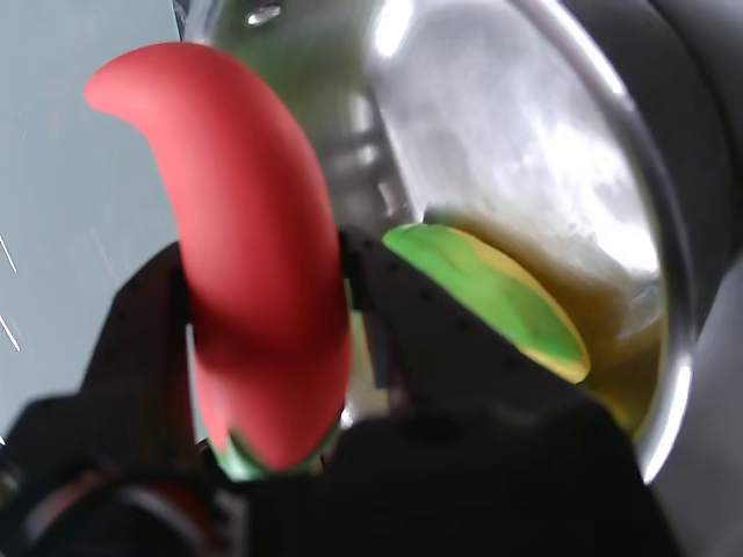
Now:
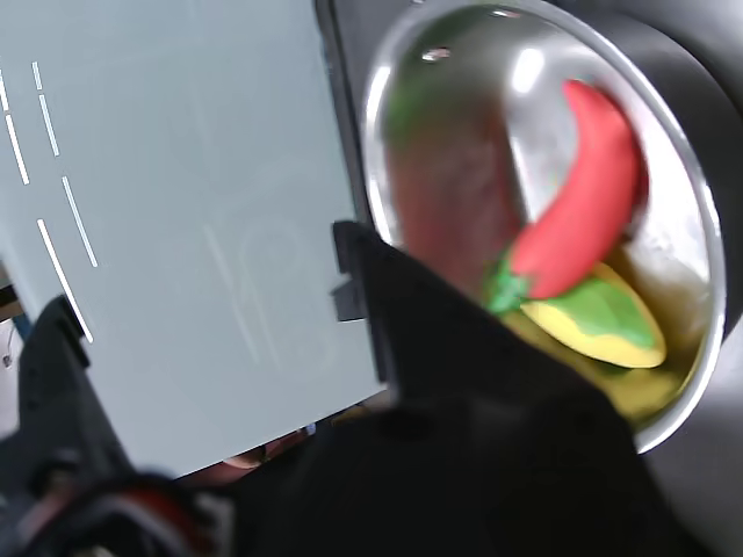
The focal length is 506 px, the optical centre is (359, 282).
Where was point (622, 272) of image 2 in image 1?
[530, 266]
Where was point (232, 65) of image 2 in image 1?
[82, 56]
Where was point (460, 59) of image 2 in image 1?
[300, 19]
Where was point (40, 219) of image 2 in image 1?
out of view
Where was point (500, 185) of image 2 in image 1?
[370, 166]
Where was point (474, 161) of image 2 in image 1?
[333, 142]
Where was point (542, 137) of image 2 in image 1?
[418, 105]
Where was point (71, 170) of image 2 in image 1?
out of view
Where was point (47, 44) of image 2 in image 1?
out of view
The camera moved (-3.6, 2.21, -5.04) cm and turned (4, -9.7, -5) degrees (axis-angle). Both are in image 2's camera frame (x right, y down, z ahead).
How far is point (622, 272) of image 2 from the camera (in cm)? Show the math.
Match in image 1: (530, 266)
Lens distortion: too large to triangulate
Depth ≈ 25.7 cm
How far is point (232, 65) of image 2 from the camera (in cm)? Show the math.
Match in image 1: (82, 56)
Lens distortion: too large to triangulate
Depth ≈ 41.8 cm
